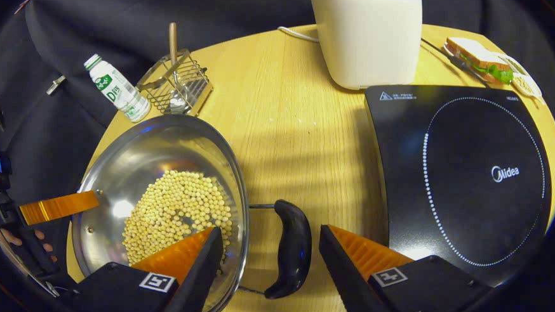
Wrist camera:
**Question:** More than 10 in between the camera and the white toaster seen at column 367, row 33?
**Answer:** No.

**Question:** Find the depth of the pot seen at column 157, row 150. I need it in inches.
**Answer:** 9.4

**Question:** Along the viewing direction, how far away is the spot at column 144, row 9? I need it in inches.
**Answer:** 14.3

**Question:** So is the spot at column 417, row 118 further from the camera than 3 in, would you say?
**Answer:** Yes.

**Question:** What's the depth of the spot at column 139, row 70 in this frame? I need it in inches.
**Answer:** 21.7

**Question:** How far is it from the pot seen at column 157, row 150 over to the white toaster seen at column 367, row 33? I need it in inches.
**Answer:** 12.1

